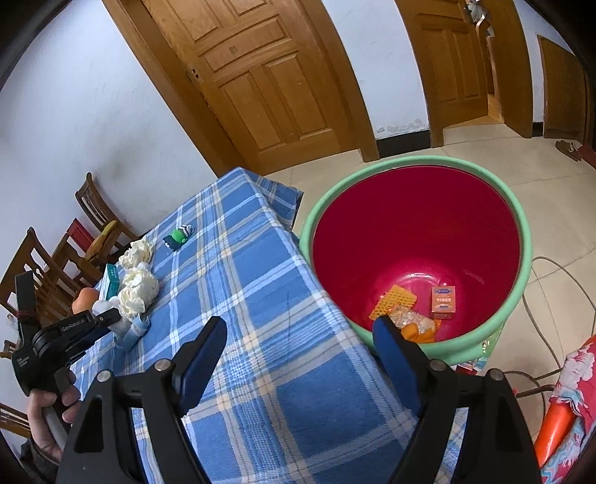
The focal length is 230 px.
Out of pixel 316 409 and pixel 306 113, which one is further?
pixel 306 113

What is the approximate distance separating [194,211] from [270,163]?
4.196 feet

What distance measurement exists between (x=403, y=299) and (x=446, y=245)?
0.13 metres

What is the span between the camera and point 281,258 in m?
0.21

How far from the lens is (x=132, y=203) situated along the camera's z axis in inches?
56.86

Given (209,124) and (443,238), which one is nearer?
(443,238)

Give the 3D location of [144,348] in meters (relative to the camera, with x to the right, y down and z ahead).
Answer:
(-0.181, 0.105, 0.209)

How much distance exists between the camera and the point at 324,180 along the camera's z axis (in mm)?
1277

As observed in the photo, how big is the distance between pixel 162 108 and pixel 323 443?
1509 mm

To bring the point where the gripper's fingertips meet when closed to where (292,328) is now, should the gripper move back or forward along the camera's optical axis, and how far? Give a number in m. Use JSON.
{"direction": "forward", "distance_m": 0.031}

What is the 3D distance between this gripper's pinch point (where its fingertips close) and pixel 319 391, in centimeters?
4.7

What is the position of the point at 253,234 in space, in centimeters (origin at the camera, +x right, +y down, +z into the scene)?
(-5.1, -2.7, 24.9)

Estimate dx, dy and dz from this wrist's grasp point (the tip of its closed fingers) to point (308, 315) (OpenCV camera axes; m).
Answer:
(0.006, 0.004, 0.033)

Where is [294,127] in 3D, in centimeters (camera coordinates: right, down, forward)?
(-3.0, -84.5, 129.2)

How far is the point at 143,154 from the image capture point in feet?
3.76

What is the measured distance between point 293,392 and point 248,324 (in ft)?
0.23

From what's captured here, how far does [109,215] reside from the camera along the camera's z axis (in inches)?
52.59

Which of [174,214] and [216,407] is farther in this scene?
[174,214]

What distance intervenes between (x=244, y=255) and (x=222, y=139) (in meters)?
1.37

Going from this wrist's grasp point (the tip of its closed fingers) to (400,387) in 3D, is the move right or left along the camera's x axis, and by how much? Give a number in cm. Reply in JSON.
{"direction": "right", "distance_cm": 3.6}

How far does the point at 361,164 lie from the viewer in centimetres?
123.7

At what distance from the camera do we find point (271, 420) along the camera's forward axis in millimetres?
121

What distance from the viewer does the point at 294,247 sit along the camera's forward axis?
214 millimetres

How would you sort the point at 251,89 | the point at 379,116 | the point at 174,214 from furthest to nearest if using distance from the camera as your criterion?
the point at 251,89, the point at 379,116, the point at 174,214

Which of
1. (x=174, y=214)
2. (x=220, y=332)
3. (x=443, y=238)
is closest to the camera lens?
(x=220, y=332)

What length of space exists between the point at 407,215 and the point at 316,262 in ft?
0.59

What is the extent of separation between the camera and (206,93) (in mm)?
1086
